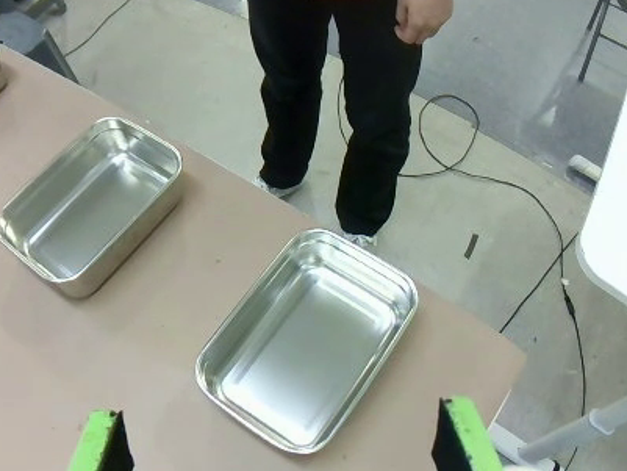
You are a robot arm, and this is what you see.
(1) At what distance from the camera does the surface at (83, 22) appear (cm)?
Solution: 216.2 cm.
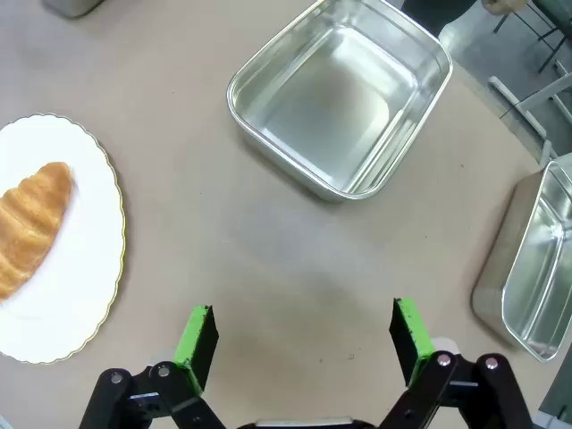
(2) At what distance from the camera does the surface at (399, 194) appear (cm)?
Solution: 27.2 cm.
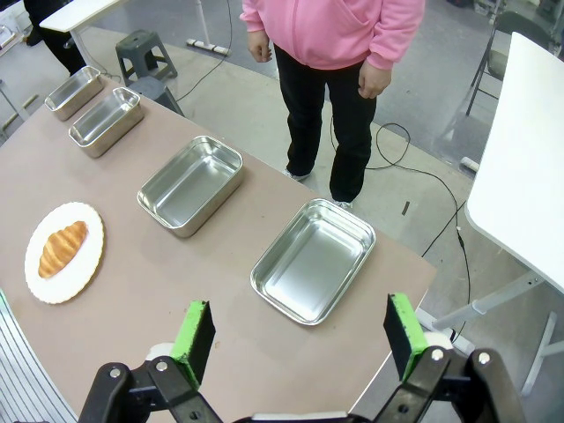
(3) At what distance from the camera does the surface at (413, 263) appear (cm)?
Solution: 50.5 cm.
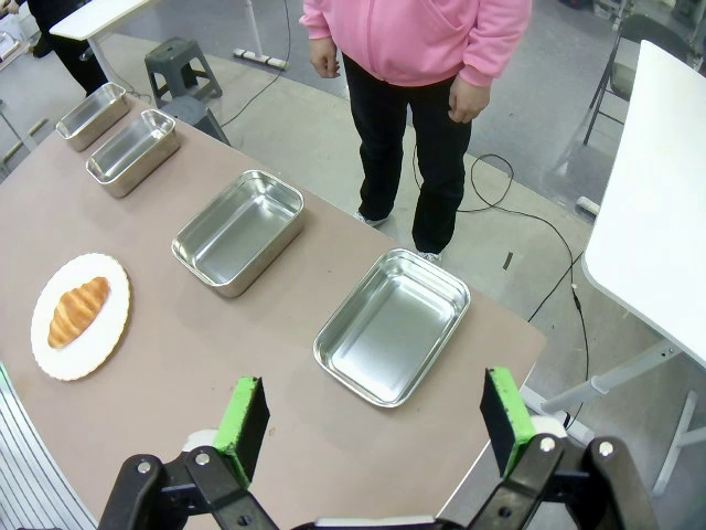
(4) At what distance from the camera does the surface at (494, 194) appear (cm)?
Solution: 174.5 cm.
